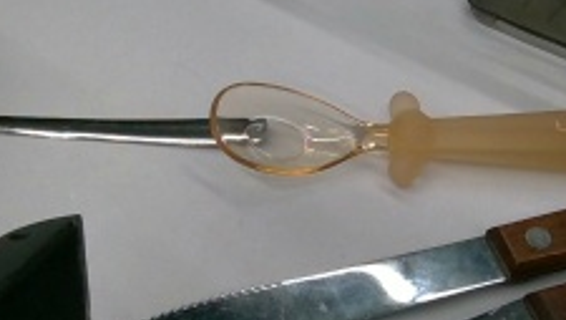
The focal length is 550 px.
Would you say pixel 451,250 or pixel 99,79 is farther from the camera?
Pixel 99,79.
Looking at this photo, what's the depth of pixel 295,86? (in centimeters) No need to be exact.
18 cm.
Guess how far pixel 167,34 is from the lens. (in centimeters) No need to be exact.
20 cm.
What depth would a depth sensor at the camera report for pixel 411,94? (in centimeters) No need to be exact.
17 cm.
